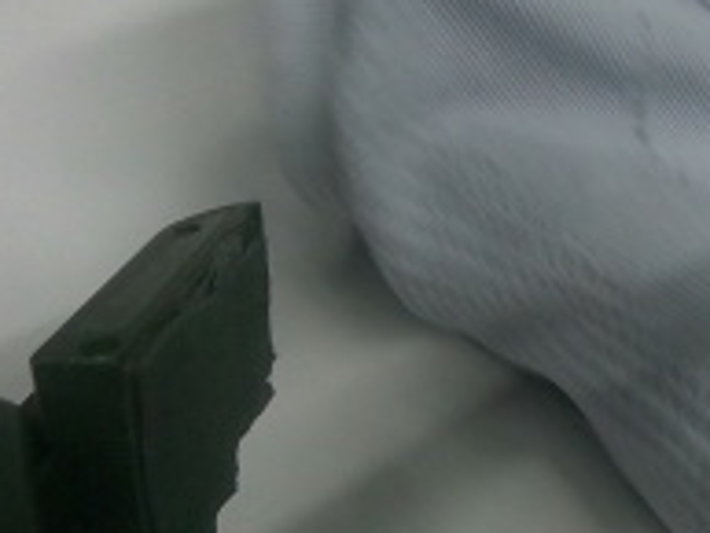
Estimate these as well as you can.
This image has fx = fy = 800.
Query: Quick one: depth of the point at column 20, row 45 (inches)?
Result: Somewhere near 7 in.
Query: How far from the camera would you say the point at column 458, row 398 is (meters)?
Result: Somewhere near 0.15 m.
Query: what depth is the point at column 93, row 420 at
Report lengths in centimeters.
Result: That's 7 cm.
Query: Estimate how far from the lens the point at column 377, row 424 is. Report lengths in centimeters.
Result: Looks like 15 cm.
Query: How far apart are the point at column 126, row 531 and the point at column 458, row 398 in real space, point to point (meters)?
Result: Around 0.09 m.
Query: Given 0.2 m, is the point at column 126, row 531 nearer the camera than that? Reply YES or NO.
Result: YES
